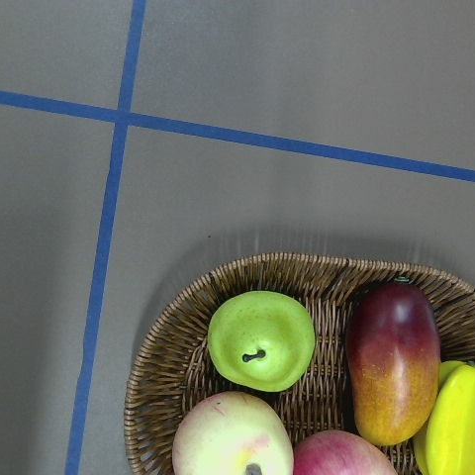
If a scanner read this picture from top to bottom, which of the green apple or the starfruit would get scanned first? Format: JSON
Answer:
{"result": "the green apple"}
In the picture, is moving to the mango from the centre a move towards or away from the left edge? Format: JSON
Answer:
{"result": "away from"}
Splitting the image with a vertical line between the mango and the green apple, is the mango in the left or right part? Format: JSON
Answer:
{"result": "right"}
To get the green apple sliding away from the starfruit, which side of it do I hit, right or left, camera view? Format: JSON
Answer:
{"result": "right"}
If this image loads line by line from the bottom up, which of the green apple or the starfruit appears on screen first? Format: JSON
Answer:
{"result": "the starfruit"}
